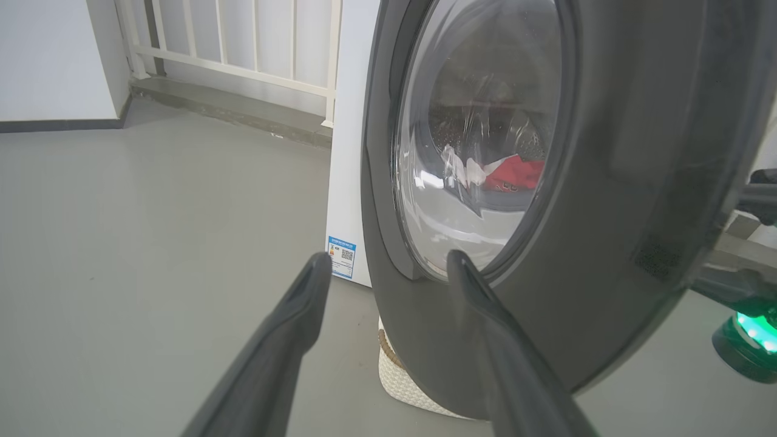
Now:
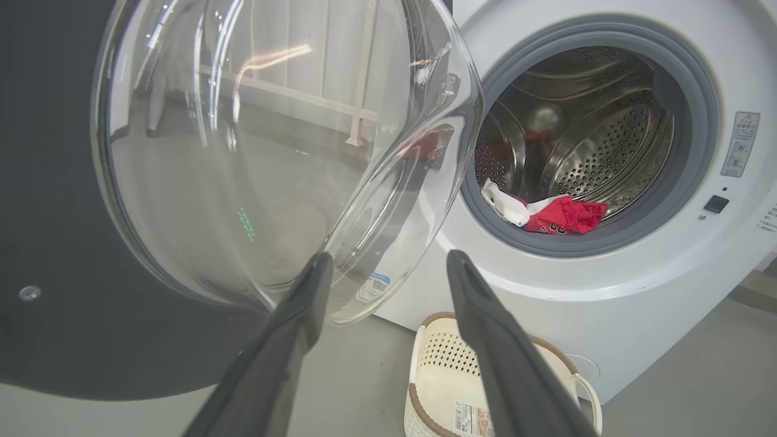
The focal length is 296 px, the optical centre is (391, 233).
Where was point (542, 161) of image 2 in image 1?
[502, 130]
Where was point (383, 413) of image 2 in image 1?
[360, 364]
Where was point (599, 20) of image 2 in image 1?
out of view
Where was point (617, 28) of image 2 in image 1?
out of view
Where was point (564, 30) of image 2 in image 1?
out of view
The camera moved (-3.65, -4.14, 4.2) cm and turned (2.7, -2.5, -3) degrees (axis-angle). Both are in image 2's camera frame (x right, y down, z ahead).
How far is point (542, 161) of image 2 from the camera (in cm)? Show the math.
Same point in image 1: (502, 130)
Lens distortion: small
Without the rotation = (502, 130) rotated by (-2.7, 2.5, 3) degrees = (520, 150)
Shift in x = 520 - 542 = -22 px
Pixels from centre = 520 - 391 = 129 px
Depth = (focal length * move right - pixels from centre * move ahead) / shift = (296 * (-3.65) - 129 * 4.2) / (-22) = (-1080.4 - 541.8) / (-22) = -1622.2 / (-22) = 73.7 cm
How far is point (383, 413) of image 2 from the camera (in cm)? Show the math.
Same point in image 1: (360, 364)
Lens distortion: small
Without the rotation = (360, 364) rotated by (-2.7, 2.5, 3) degrees = (365, 379)
Shift in y = 379 - 413 = -34 px
Pixels from centre = 379 - 233 = 146 px
Depth = (focal length * move down - pixels from centre * move ahead) / shift = (296 * (-4.14) - 146 * 4.2) / (-34) = (-1225.44 - 613.2) / (-34) = -1838.64 / (-34) = 54.1 cm
